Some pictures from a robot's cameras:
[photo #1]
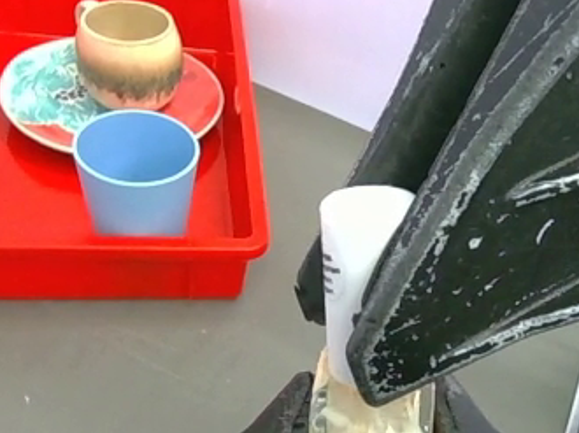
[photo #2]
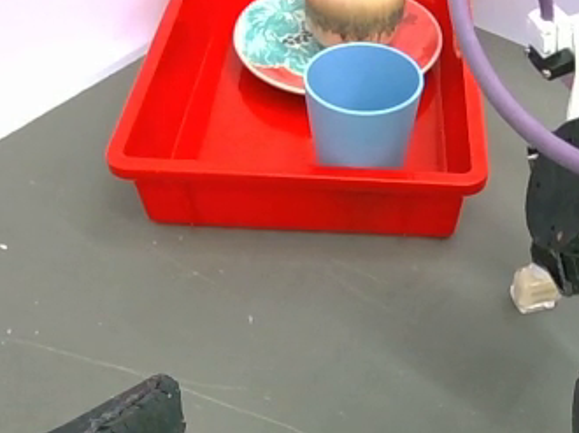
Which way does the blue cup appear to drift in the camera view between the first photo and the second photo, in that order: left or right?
Right

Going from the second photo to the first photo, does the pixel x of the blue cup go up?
No

